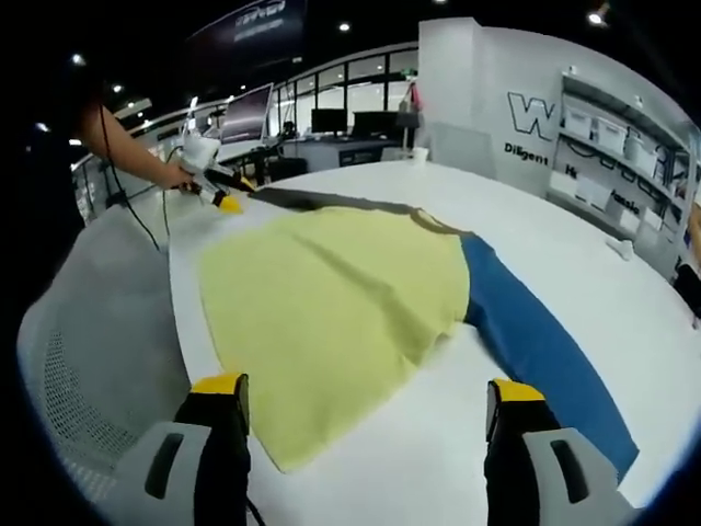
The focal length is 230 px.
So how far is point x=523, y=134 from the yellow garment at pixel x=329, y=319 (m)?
My estimate is 2.745 m.
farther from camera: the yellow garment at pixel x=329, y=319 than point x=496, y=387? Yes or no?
yes
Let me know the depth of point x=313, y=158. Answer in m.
Its depth is about 2.328 m.
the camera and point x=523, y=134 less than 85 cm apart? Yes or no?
no
